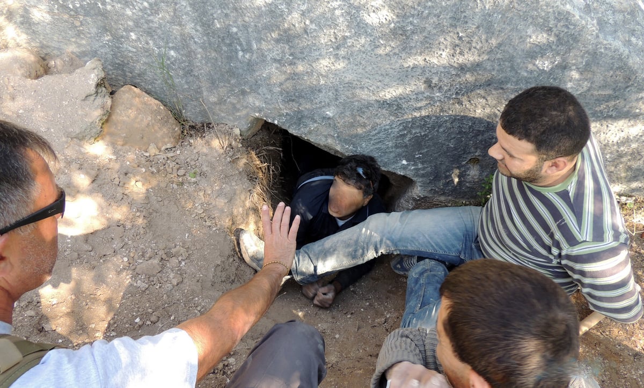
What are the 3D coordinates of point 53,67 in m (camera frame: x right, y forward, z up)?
(-1.70, 2.60, 0.80)

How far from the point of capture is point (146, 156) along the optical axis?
269 cm

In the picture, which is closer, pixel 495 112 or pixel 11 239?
pixel 11 239

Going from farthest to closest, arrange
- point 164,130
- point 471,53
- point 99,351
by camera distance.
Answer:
point 164,130, point 471,53, point 99,351

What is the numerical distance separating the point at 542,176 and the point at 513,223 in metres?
0.34

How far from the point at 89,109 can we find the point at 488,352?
8.27 feet

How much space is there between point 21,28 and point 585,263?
11.3 ft

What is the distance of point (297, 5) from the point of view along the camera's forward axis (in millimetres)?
2225

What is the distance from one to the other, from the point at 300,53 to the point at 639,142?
6.84ft

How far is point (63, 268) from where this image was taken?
87.6 inches

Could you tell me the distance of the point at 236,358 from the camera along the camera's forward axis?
228 cm

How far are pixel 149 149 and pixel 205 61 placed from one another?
69 centimetres

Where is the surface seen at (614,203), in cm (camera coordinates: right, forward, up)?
(140, 196, -4)

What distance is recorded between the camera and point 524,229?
2.15 m

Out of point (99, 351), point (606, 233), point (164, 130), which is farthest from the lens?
point (164, 130)

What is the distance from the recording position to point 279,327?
71.4 inches

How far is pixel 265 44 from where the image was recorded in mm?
2416

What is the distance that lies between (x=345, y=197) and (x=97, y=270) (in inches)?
63.6

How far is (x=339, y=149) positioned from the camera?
2.81 metres

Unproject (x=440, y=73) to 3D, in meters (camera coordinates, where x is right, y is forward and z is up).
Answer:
(0.67, 2.31, 0.68)

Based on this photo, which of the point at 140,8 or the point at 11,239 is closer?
the point at 11,239

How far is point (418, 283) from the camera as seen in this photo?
254 centimetres

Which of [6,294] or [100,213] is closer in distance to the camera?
[6,294]
